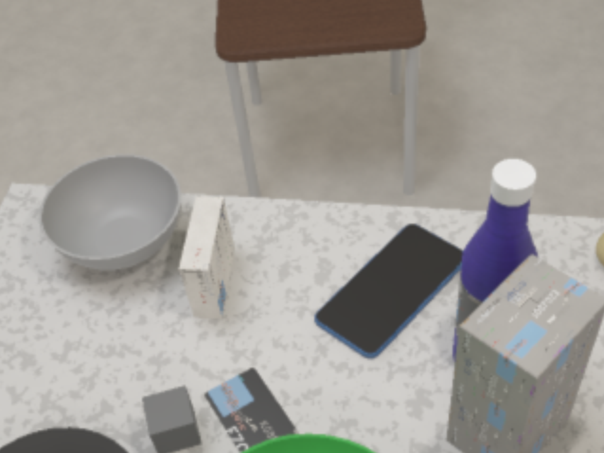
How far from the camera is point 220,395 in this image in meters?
0.778

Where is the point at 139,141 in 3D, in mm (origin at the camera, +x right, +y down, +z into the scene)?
(-438, -225, 2341)

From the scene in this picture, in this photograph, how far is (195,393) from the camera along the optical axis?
78.3cm

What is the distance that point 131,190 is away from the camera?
0.940 m

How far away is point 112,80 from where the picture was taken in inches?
99.38

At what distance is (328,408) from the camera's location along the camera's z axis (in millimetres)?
760

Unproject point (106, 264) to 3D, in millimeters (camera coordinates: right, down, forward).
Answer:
(-191, 38, 840)

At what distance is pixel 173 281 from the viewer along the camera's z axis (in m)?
0.875

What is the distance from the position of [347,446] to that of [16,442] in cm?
29.5

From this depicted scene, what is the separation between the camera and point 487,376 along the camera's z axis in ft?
2.012

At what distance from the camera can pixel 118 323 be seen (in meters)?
0.845

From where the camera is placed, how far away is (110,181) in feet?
3.078

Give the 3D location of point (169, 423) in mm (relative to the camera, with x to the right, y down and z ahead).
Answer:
(-113, 168, 719)
